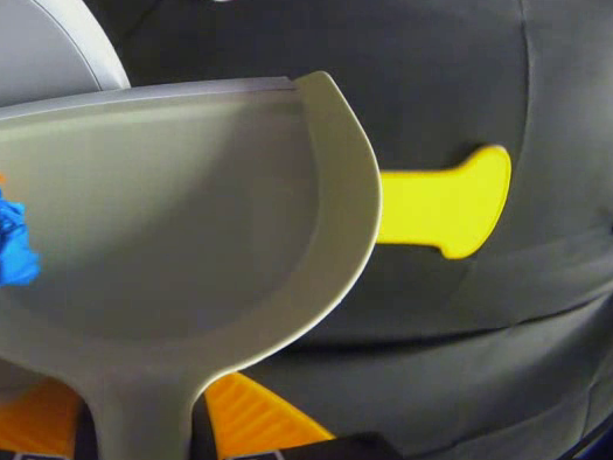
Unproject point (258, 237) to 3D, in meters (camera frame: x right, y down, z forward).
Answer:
(-0.021, 0.004, 0.162)

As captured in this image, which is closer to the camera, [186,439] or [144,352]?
[186,439]

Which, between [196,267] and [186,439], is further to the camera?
[196,267]

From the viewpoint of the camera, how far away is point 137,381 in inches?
3.94

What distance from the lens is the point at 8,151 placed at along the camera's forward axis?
0.419 ft

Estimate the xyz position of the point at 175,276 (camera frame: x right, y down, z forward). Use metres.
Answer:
(-0.053, 0.022, 0.148)

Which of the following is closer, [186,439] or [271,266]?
[186,439]

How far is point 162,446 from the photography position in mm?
84

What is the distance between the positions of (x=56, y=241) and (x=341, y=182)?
129mm

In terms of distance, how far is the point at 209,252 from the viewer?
0.154 meters

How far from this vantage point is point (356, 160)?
0.159 meters

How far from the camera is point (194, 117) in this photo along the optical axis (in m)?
0.157

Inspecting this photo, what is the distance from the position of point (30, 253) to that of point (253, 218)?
98 mm

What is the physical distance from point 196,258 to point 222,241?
0.55 inches

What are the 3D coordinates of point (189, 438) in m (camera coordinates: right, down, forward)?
(-0.025, 0.068, 0.088)

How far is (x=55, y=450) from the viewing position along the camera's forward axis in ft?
0.211

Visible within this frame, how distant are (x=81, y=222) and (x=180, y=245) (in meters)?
0.045

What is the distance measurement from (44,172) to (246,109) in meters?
0.101

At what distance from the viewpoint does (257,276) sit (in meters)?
0.159

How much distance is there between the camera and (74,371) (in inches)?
3.69

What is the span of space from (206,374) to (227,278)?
0.054 meters
